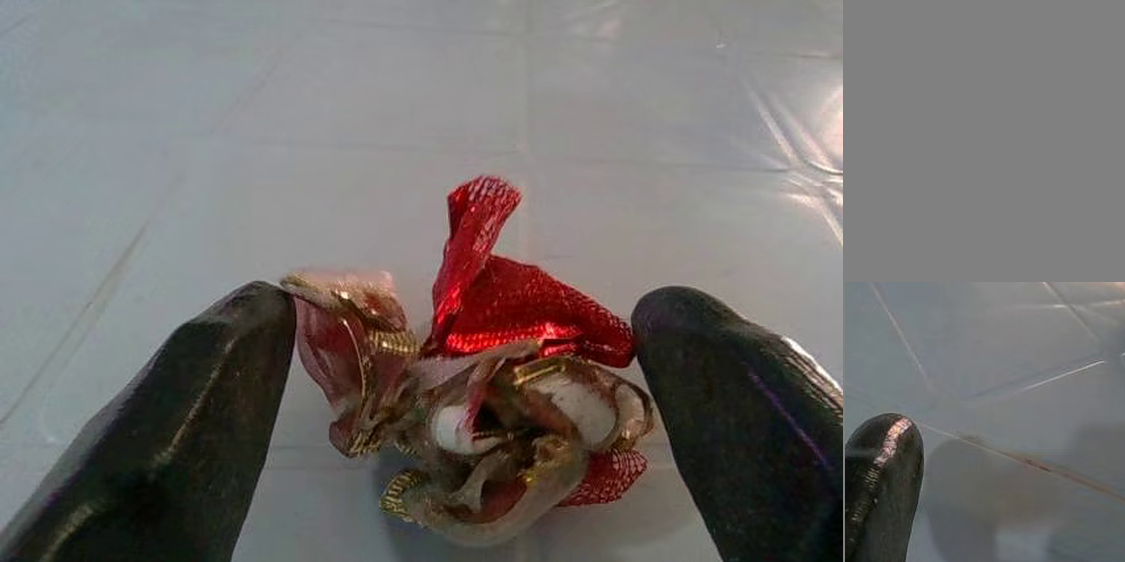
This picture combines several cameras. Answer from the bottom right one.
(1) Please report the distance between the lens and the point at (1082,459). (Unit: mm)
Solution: ~176 mm
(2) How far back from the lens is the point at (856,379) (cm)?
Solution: ~16.2 cm
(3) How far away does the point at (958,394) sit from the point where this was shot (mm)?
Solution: ~176 mm
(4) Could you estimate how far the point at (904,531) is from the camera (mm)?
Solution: ~87 mm
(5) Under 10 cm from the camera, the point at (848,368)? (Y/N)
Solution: N
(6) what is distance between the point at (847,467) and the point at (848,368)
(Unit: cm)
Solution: ~9.7 cm
